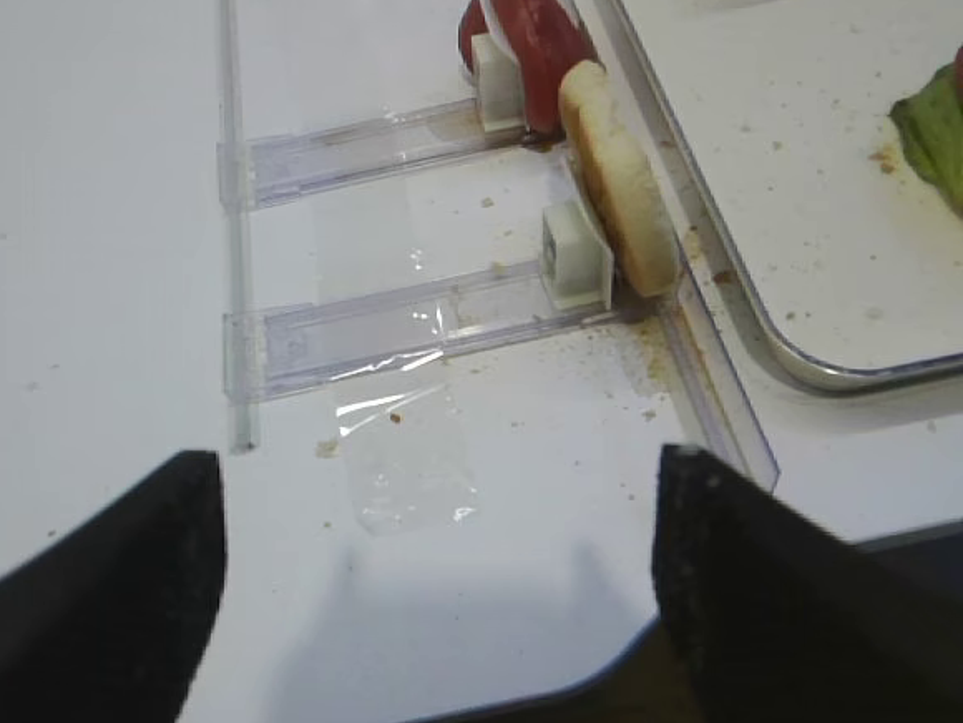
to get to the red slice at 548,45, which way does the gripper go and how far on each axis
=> 48 millimetres to the right, 51 millimetres up, 244 millimetres forward
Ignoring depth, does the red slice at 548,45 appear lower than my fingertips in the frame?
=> no
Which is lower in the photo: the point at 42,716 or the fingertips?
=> the point at 42,716
